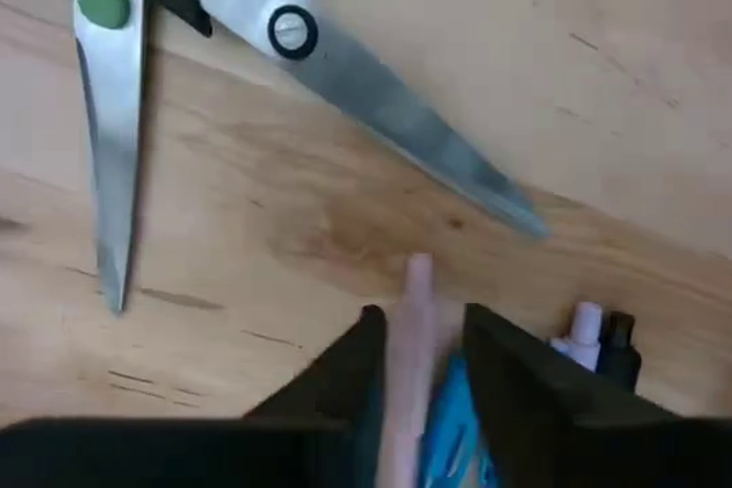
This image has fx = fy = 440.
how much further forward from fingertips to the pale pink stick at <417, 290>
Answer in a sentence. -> That'd be 1.5 centimetres.
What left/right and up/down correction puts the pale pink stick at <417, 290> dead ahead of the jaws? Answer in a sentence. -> Slide 0.1 centimetres left and 0.1 centimetres up.
